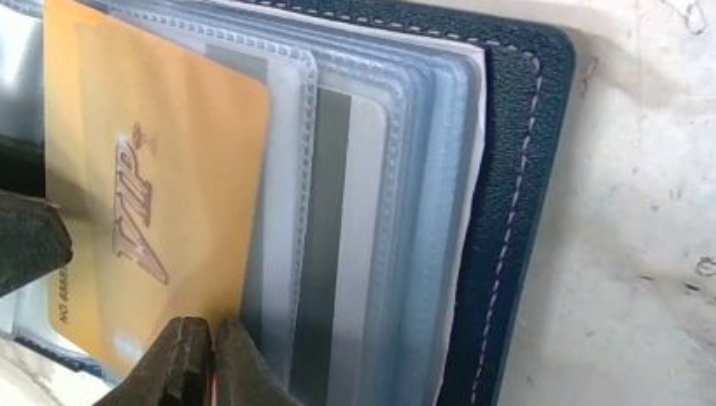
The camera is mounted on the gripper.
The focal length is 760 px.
Q1. How far does the camera sit from point 63,27? In inches, please.
A1. 5.5 in.

Q2. Find the depth of point 55,219. In inches, please.
A2. 5.7 in.

Q3. For this photo, is point 338,207 or point 715,58 closer to the camera?
A3. Point 715,58.

